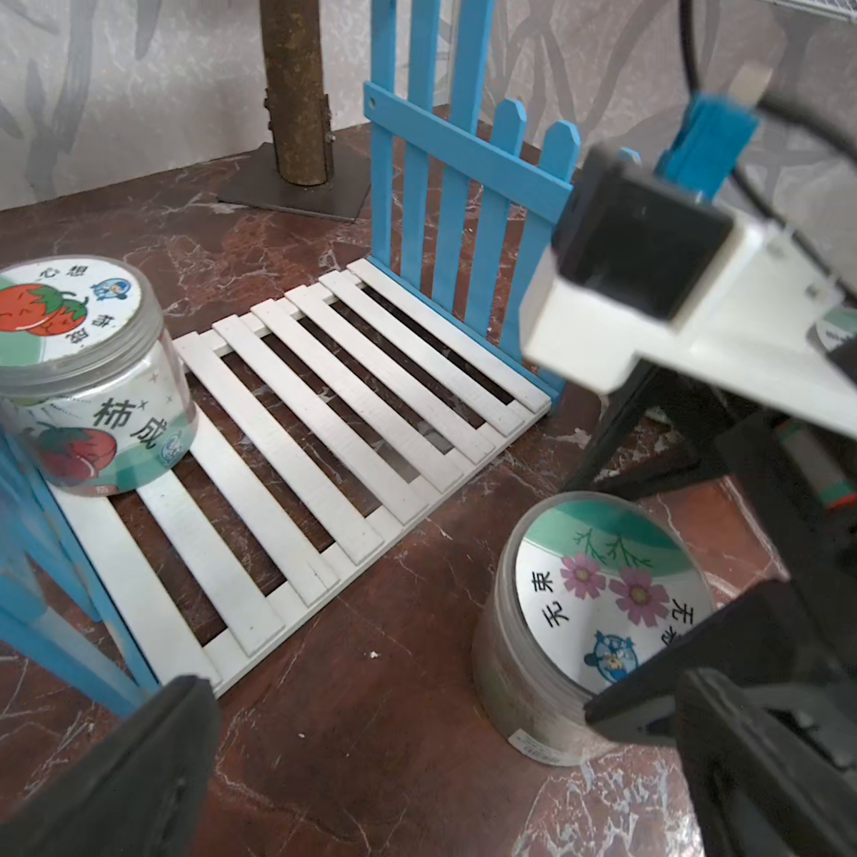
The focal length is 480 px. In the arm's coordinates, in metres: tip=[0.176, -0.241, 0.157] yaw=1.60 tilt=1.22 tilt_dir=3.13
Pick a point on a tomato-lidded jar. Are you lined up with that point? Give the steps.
Tomato-lidded jar: pixel (54, 337)
Going straight down, the gripper lands at: (405, 807)
Error right in the image ≈ -0.164 m
Error up in the image ≈ 0.140 m
Image right, in the arm's axes = (cos(yaw), sin(yaw)) = (cos(1.60), sin(1.60)) = (-0.029, 1.000)
Image up, in the arm's axes = (-sin(yaw), cos(yaw)) = (-1.000, -0.029)
Move = error right × image right + error up × image up = -0.164 × (-0.029, 1.000) + 0.140 × (-1.000, -0.029) = (-0.135, -0.168) m
Goal = tip + move = (0.176, -0.241) + (-0.135, -0.168) = (0.041, -0.409) m
Distance to move = √((-0.135)² + (-0.168)²) = 0.216 m
Lined up (within 0.02 m)? 0.216 ≥ 0.02, so no
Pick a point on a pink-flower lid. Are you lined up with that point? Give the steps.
Pink-flower lid: pixel (606, 575)
Going straight down, the gripper lands at: (405, 807)
Error right in the image ≈ 0.071 m
Error up in the image ≈ 0.058 m
Image right, in the arm's axes = (cos(yaw), sin(yaw)) = (cos(1.60), sin(1.60)) = (-0.029, 1.000)
Image up, in the arm's axes = (-sin(yaw), cos(yaw)) = (-1.000, -0.029)
Move = error right × image right + error up × image up = 0.071 × (-0.029, 1.000) + 0.058 × (-1.000, -0.029) = (-0.060, 0.069) m
Goal = tip + move = (0.176, -0.241) + (-0.060, 0.069) = (0.116, -0.172) m
Distance to move = √((-0.060)² + 0.069²) = 0.091 m
Lined up (within 0.02 m)? 0.091 ≥ 0.02, so no
